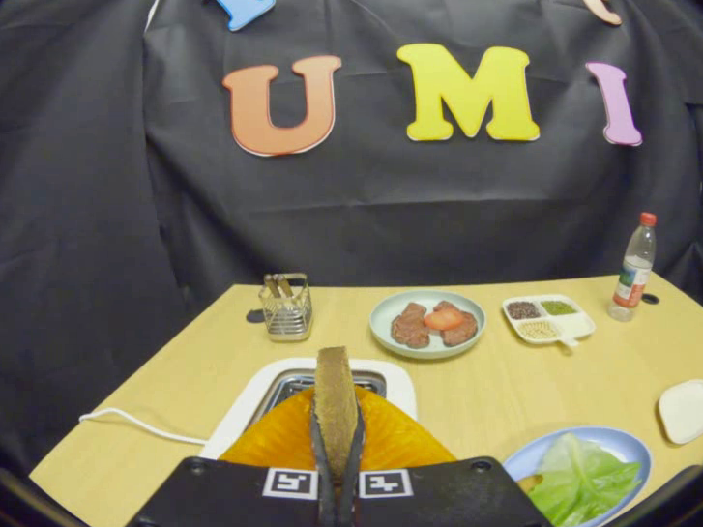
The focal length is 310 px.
Where along the depth axis is the glossy white plastic toaster near [399, 379], counting from the camera?
A: 0.096m
B: 0.389m
C: 0.193m
C
Where along the depth axis is the tabletop near [495, 389], counting from the camera?
A: 0.895m
B: 0.361m
C: 1.408m
D: 0.568m
B
Where along the depth axis is the point at [304, 43], counting from the camera?
A: 0.275m
B: 0.180m
C: 0.646m
D: 0.422m
C
Where along the depth axis is the point at [117, 370], counting from the camera?
A: 0.131m
B: 0.285m
C: 1.348m
D: 0.620m
D
Where along the depth axis is the point at [538, 93], counting from the camera?
A: 0.358m
B: 0.605m
B
Where along the depth axis is the point at [245, 364], counting from the camera?
A: 0.465m
B: 0.218m
A
Are the camera and the point at [161, 67] separated by more than 1.4m?
A: No
B: Yes
A
